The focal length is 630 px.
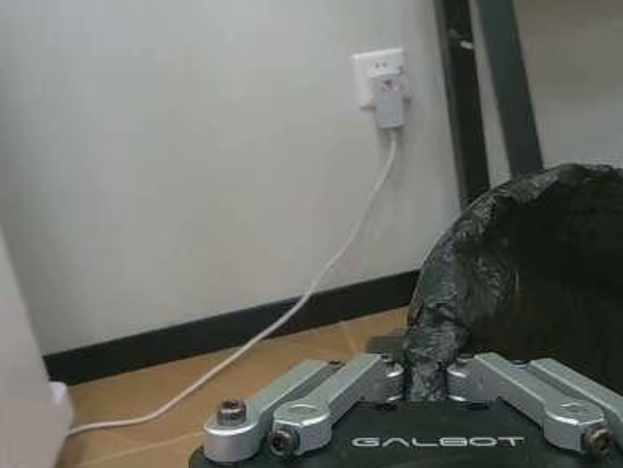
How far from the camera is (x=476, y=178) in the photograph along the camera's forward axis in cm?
90.9

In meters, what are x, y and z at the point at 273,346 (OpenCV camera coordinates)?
(-0.060, 0.184, 1.046)

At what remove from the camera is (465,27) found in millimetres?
838

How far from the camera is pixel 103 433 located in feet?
2.966

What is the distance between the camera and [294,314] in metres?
1.067

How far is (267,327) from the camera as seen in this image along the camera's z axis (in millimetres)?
1065

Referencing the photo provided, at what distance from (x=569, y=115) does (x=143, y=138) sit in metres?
0.709

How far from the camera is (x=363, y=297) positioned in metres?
1.078

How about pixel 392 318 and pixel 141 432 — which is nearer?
pixel 141 432

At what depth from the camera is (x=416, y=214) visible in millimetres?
1056

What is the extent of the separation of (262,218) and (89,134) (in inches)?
11.25

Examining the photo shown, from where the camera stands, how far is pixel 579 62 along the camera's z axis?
3.336ft

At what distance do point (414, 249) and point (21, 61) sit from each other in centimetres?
66.5

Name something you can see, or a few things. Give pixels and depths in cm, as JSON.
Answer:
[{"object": "wall socket", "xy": [379, 83], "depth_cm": 96.5}]

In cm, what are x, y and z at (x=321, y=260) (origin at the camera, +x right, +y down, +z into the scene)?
(1.7, 4.5, 105.8)

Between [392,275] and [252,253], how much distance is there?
0.241 m

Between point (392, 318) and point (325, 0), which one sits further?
point (392, 318)
